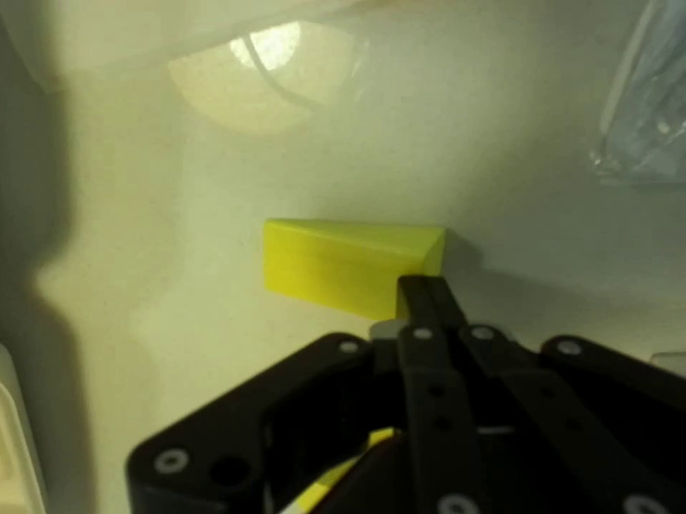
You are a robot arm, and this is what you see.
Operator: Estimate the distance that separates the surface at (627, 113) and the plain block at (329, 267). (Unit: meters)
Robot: 0.105 meters
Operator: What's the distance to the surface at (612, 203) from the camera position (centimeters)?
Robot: 18.2 centimeters
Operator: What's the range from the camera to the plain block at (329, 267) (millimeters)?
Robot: 182 millimeters
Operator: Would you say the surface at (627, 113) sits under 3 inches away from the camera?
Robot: no
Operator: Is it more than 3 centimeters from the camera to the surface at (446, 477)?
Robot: yes
